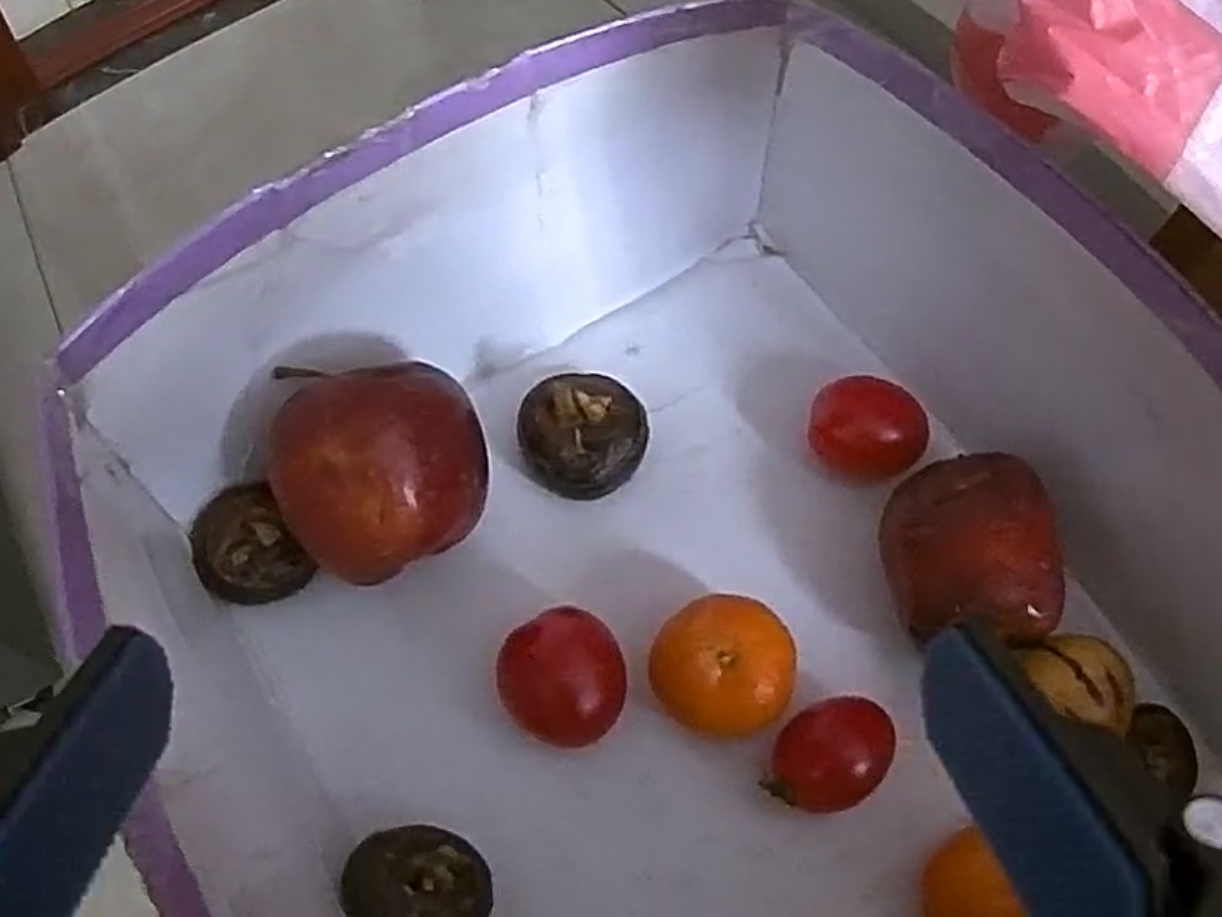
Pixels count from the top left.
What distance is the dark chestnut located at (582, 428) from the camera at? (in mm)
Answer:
Depth: 277 millimeters.
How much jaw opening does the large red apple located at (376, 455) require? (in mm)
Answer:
Best guess: 60 millimeters.
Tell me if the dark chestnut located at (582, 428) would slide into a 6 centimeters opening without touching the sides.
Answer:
Yes.
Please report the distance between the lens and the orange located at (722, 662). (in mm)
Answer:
The orange located at (722, 662) sits about 232 millimeters away.
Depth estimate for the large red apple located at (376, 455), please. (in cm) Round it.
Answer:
About 23 centimeters.
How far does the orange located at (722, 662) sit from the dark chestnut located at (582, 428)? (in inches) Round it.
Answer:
Somewhere around 3 inches.
